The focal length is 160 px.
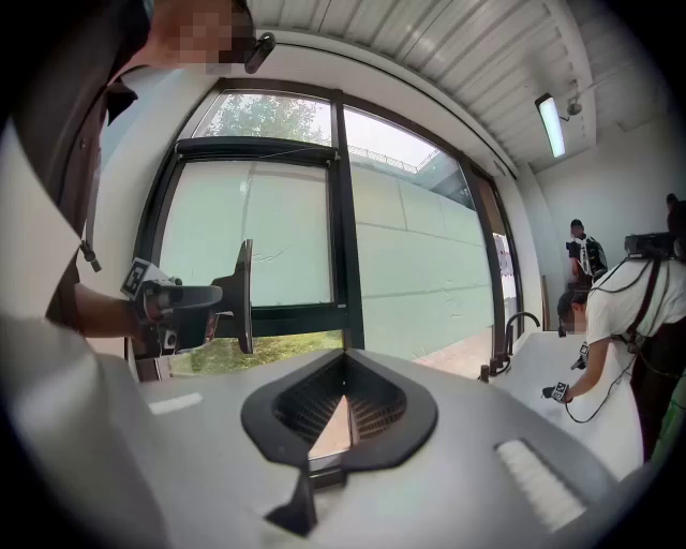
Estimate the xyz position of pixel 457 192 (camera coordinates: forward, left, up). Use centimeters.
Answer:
(138.4, -112.6, 78.9)

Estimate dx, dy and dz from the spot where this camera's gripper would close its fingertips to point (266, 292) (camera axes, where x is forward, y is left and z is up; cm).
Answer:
(53.5, 33.1, -4.1)

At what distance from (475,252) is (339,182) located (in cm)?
141.5

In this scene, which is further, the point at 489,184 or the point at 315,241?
the point at 489,184

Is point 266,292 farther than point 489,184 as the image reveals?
No

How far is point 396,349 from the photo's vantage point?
2.734 feet

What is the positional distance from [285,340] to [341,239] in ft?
1.662

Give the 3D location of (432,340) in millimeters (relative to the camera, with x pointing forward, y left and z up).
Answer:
(950, -564, -464)

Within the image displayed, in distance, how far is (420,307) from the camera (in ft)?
3.095

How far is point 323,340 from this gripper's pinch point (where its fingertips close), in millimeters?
661

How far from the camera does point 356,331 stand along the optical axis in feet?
2.204

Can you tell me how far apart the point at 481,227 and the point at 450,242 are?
2.515 feet

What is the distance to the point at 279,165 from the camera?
2.404 ft

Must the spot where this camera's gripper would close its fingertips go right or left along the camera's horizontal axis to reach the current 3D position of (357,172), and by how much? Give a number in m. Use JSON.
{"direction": "right", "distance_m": 0.074}

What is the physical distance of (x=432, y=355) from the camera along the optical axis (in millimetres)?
943

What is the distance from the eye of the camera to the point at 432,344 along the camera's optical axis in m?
0.946

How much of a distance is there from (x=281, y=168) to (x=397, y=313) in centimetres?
99.7

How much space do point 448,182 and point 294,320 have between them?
1.781m

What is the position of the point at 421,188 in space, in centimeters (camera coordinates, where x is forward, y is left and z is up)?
(114.0, -59.2, 64.4)

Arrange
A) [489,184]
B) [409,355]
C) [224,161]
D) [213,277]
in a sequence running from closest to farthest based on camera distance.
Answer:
[213,277]
[224,161]
[409,355]
[489,184]

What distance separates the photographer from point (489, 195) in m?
1.701

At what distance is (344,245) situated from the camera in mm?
707

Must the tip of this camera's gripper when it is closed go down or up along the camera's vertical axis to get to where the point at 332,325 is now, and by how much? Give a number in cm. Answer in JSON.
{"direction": "down", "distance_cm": 18.2}

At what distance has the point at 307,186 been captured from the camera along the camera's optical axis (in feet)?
2.537

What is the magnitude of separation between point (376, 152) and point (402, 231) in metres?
0.634

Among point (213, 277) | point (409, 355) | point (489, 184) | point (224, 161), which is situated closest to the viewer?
point (213, 277)
